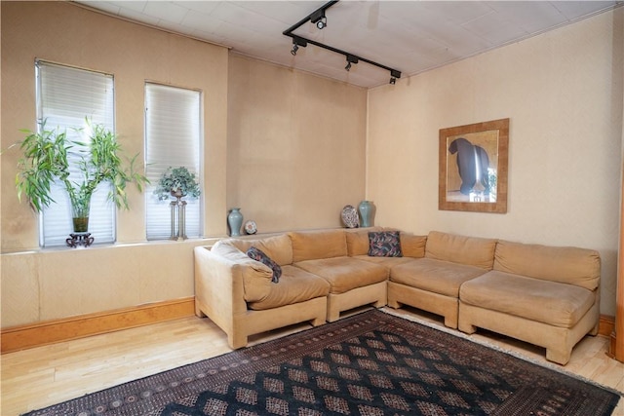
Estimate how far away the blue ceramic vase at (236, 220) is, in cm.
407.0
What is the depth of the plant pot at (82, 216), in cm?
311.1
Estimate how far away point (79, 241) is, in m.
3.115
